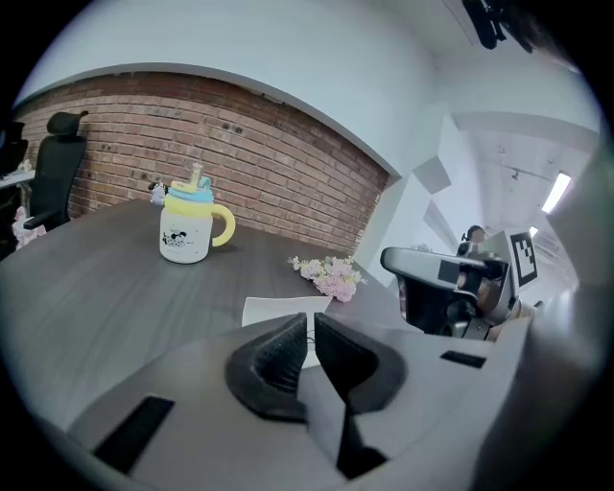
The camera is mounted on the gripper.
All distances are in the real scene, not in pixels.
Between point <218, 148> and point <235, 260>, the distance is 62.1cm.
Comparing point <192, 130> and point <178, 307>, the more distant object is point <192, 130>.
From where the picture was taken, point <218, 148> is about 57.9cm away.
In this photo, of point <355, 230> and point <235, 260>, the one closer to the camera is point <235, 260>.
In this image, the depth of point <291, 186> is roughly 79.1cm.
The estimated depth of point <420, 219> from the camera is 103.3cm.
